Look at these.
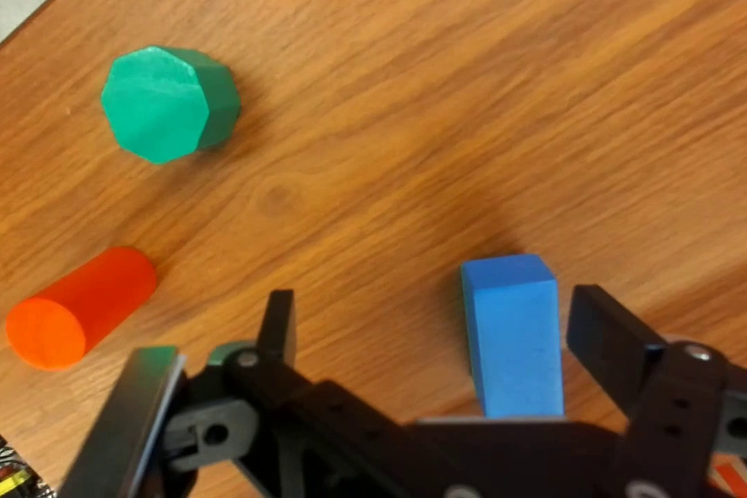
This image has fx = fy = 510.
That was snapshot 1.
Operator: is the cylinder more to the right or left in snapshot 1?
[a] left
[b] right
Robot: a
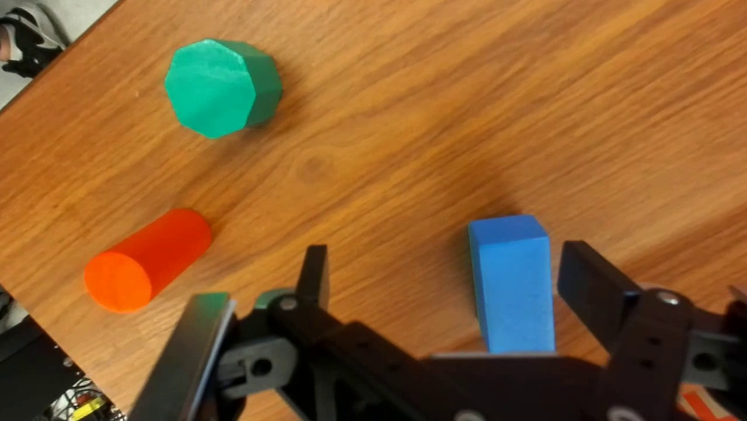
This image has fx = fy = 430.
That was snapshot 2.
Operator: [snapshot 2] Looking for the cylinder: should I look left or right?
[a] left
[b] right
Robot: a
